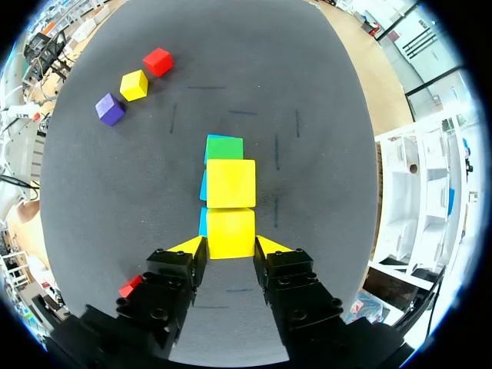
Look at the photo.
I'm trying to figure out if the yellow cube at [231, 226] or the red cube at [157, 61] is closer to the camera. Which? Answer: That would be the yellow cube.
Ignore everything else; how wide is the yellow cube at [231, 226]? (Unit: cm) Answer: Roughly 2.8 cm.
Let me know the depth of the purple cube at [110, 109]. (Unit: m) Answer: Estimated at 0.147 m.
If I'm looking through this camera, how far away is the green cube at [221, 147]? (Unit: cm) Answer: Depth: 12.9 cm.
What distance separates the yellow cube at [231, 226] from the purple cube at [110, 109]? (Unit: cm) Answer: Around 20.4 cm.
